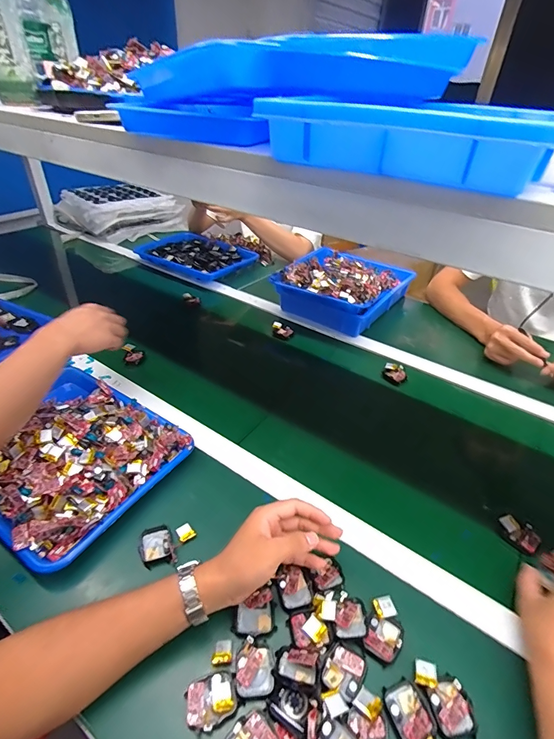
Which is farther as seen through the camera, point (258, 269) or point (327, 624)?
point (258, 269)

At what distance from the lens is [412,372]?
755 mm

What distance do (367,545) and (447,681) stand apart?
0.16m

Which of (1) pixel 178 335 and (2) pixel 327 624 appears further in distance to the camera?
(1) pixel 178 335

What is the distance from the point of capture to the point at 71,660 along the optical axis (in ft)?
1.07

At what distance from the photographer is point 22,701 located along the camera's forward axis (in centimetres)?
30.8

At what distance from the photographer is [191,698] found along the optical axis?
0.35 meters

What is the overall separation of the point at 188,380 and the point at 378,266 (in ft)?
1.98

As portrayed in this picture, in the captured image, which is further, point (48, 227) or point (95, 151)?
point (48, 227)

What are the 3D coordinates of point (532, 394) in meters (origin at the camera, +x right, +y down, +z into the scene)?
(0.529, 0.051, 0.790)

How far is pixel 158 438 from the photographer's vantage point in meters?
0.56

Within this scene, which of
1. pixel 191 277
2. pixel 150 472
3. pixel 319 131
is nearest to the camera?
pixel 319 131

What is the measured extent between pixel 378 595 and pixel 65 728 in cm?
80.4

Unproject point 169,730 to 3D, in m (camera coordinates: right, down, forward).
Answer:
(-0.098, 0.329, 0.347)

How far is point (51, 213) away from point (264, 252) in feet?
2.63

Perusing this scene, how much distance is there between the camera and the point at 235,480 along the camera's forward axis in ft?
1.82

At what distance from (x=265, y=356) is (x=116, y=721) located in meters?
1.15

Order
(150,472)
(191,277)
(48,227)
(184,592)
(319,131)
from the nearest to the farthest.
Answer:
(319,131) → (184,592) → (150,472) → (191,277) → (48,227)

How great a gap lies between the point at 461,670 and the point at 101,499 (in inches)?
17.76

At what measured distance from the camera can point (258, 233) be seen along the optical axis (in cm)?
116.2

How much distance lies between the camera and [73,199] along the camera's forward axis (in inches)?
48.72

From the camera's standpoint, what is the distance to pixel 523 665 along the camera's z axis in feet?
1.22

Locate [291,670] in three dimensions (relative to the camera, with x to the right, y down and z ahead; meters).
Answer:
(0.014, 0.295, 0.373)
